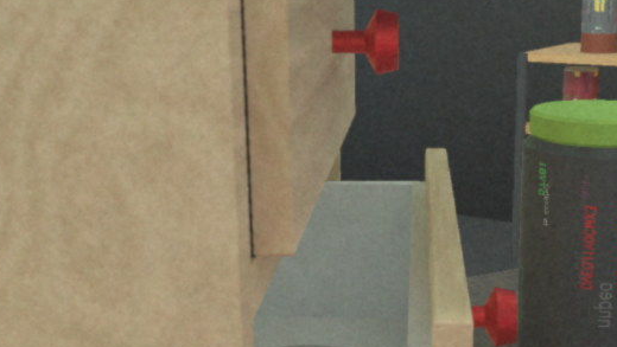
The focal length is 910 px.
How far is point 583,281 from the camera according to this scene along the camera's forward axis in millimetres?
482

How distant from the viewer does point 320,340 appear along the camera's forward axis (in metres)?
0.520

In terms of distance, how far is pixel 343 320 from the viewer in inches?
21.62

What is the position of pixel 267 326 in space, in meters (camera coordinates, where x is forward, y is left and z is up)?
(0.544, 0.024, -0.091)

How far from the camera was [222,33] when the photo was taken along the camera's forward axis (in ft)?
0.769

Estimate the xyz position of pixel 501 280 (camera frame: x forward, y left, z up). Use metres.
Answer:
(0.671, -0.144, -0.080)

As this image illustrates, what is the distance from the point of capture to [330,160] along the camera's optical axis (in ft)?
1.261

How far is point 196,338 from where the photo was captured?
0.833 ft

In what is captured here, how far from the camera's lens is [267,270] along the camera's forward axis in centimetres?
29.8

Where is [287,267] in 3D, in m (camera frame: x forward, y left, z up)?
(0.551, 0.012, -0.057)

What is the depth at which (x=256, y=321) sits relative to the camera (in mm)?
552

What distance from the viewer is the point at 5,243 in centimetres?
25.4
